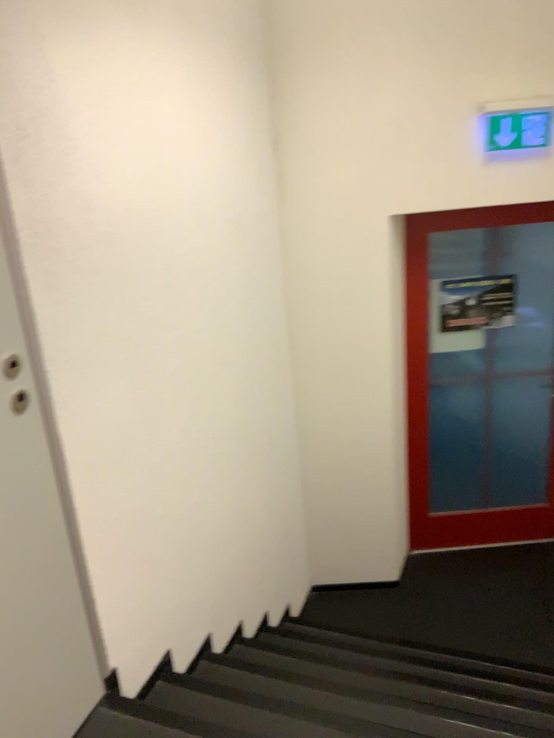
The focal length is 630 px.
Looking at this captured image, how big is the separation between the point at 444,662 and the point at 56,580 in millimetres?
1880

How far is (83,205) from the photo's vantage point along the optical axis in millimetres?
1554

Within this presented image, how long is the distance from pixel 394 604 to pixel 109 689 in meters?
2.11

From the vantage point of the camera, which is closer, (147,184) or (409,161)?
(147,184)

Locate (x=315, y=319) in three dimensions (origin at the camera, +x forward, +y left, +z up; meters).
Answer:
(3.10, -0.19, 0.24)

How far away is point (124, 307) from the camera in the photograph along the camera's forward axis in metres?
1.74

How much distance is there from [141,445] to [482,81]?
2.17 meters

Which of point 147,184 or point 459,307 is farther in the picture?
point 459,307

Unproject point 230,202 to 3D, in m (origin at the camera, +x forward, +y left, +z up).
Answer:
(2.31, 0.17, 0.61)

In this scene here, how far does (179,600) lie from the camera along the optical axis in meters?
2.11

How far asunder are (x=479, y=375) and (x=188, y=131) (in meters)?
2.27

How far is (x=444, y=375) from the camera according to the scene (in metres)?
3.56

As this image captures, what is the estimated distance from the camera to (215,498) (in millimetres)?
2326

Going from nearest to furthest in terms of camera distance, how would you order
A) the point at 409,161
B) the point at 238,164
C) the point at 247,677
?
1. the point at 247,677
2. the point at 238,164
3. the point at 409,161

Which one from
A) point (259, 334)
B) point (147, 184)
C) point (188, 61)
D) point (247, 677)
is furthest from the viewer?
point (259, 334)

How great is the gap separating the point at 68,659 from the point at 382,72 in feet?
8.29

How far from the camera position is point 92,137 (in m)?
1.56

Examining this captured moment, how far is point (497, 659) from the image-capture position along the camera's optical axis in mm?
2836

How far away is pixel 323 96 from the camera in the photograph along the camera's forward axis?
2.76 m

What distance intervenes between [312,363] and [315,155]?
3.27 feet

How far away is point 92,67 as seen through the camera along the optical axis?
1552 millimetres

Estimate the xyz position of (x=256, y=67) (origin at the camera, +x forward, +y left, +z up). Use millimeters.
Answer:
(2469, 81, 1191)

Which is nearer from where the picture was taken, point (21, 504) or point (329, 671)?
point (21, 504)
